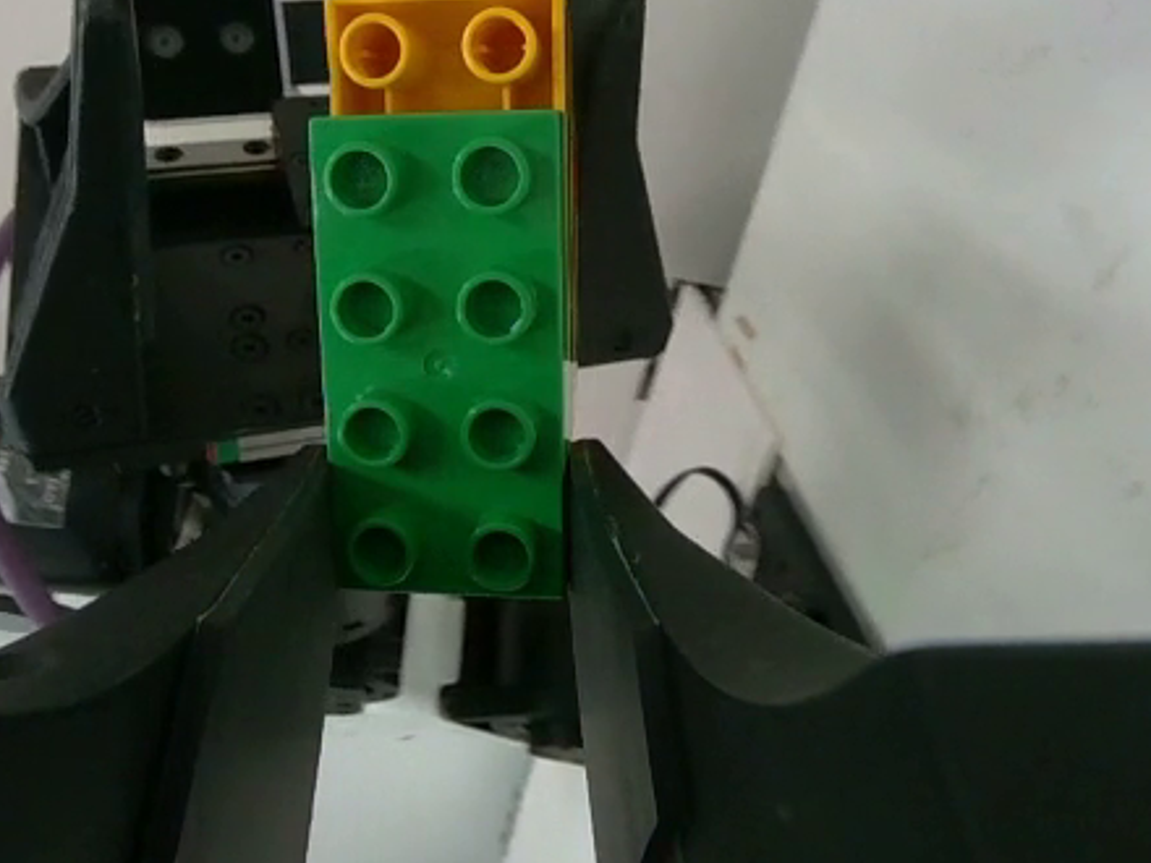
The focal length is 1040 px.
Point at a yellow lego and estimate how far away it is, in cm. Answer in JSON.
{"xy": [446, 48], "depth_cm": 13.4}
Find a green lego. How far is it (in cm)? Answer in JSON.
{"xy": [443, 346], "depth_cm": 13.0}
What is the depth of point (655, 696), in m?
0.066
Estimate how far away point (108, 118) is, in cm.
13.4
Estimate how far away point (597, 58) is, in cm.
15.0
